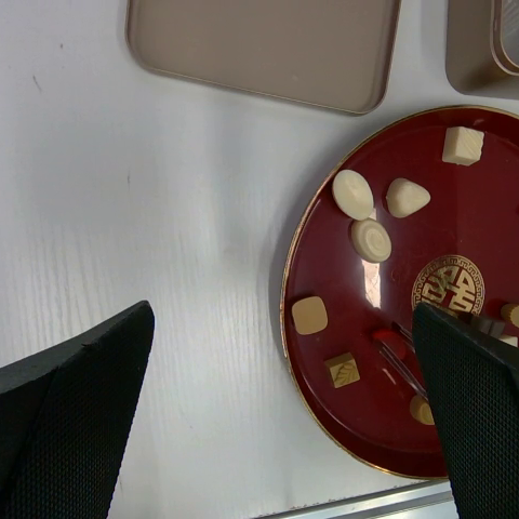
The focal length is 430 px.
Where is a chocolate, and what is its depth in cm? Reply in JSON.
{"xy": [354, 194], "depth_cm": 31.0}
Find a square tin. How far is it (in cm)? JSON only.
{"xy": [473, 54], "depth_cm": 30.5}
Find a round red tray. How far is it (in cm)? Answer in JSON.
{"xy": [486, 211], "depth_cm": 35.6}
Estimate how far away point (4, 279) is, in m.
0.278
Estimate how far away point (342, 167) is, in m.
0.306
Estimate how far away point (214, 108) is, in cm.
29.8
